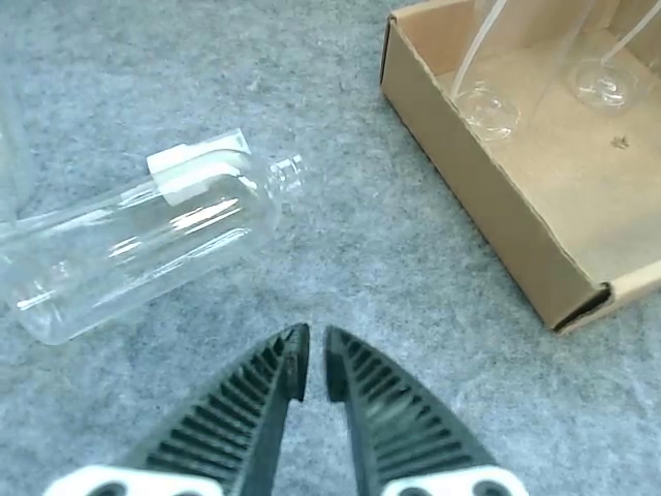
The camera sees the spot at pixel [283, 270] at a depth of 19.2cm.
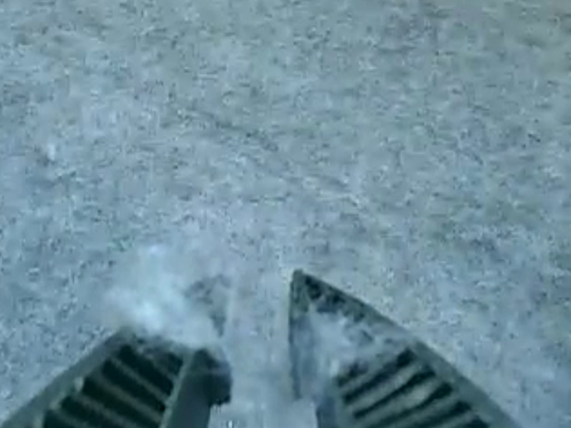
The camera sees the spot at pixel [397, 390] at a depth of 10.4cm.
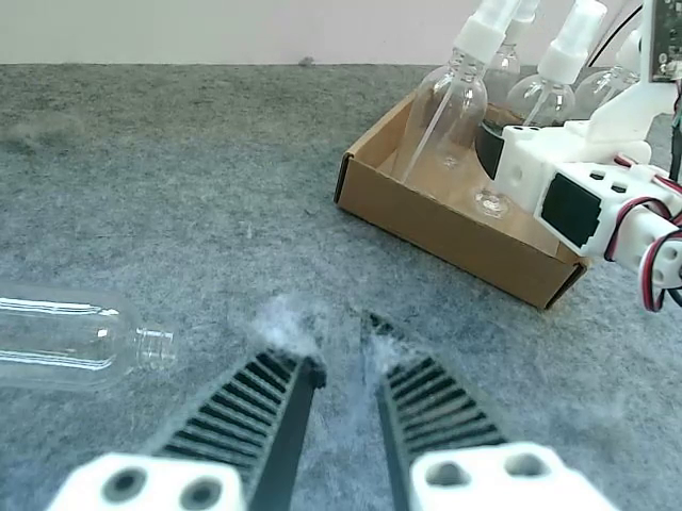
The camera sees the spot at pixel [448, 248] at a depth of 29.4cm.
